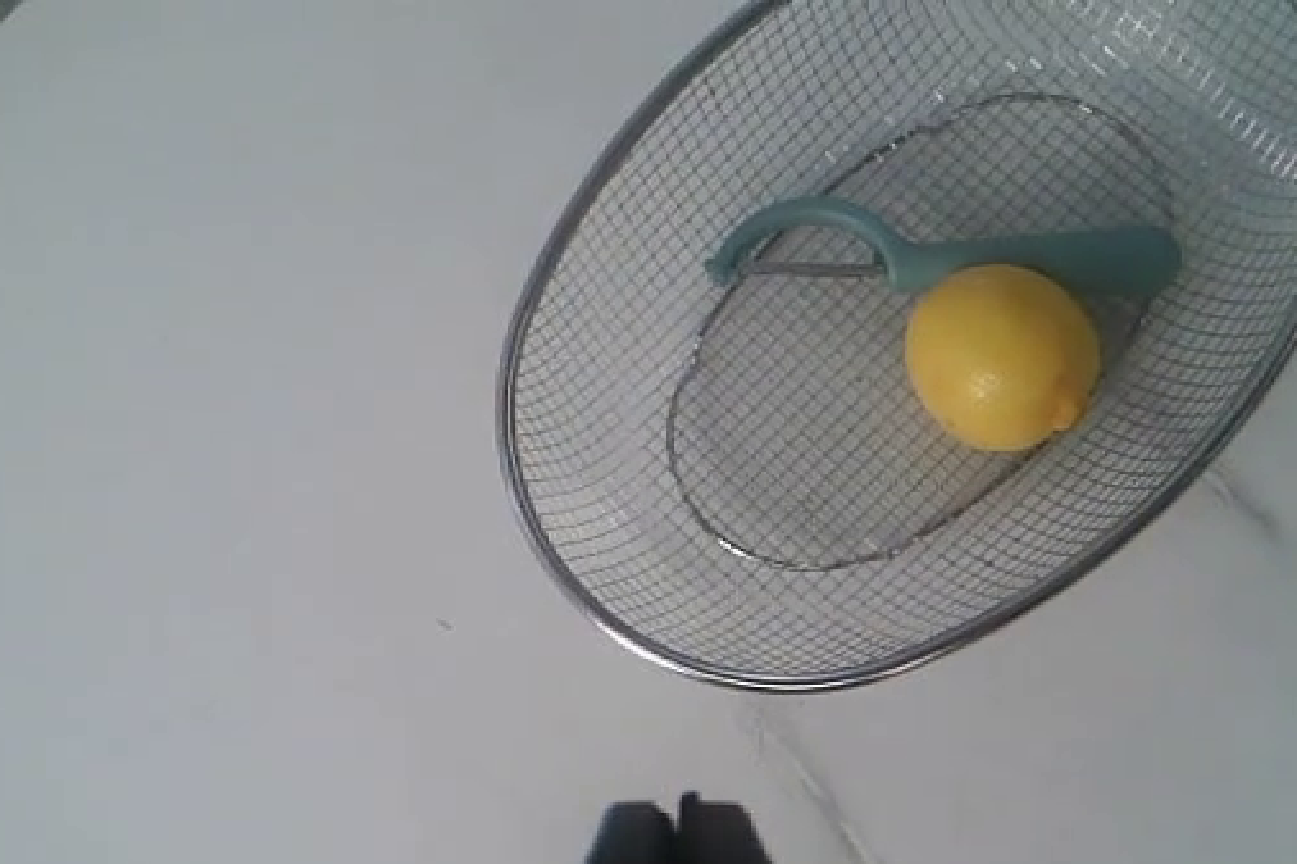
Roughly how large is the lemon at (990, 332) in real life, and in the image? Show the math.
Real size ≈ 6.1 cm
Endpoints: (958, 273), (1047, 438)
Size in pixels = sqrt((1047 - 958)^2 + (438 - 273)^2) = 187 px
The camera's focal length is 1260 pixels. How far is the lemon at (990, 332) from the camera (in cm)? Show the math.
Distance = focal length * real size / size in pixels = 1260 * 6.1 / 187 = 41.1 cm
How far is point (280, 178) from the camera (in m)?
0.535
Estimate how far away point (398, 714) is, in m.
0.475
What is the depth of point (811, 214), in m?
0.470
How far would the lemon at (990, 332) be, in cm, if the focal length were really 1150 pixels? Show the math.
Distance = focal length * real size / size in pixels = 1150 * 6.1 / 187 = 37.5 cm
